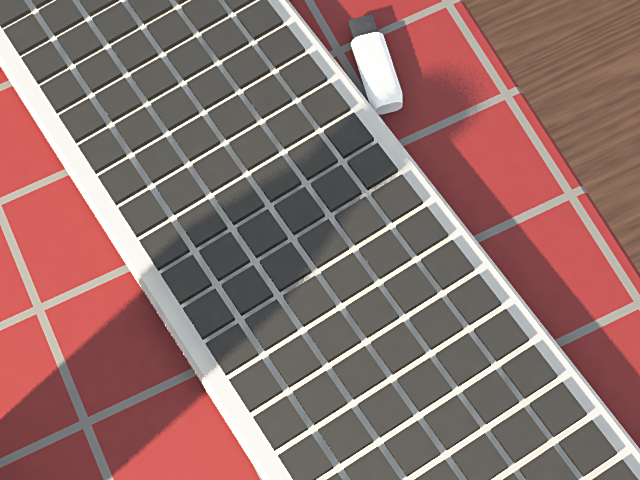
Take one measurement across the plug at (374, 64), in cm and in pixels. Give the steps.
True size ≈ 1.5 cm
Endpoints: (359, 69), (390, 59)
Size in pixels = √((390 − 359)² + (69 − 59)²) = 33 px
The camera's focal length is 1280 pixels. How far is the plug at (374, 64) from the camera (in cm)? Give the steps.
Depth = focal length × true size ÷ size in pixels = 1280 × 1.5 ÷ 33 = 58.2 cm
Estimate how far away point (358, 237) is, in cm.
54.5
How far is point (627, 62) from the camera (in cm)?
137.1
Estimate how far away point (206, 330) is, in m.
0.532
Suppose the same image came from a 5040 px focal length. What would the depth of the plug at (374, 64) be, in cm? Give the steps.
Depth = focal length × true size ÷ size in pixels = 5040 × 1.5 ÷ 33 = 229.1 cm
